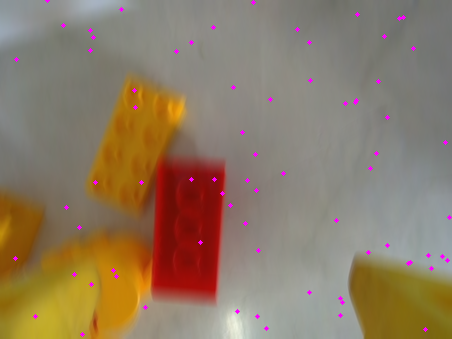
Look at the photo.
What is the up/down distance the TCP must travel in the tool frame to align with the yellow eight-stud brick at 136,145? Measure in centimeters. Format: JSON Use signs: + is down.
{"down_cm": -2.2}
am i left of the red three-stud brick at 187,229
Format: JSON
{"result": false}
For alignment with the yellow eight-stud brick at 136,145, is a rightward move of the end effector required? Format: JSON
{"result": false}
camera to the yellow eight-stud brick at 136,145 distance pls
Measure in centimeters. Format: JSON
{"result_cm": 14.1}
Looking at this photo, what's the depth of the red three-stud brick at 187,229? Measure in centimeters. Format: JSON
{"result_cm": 13.1}
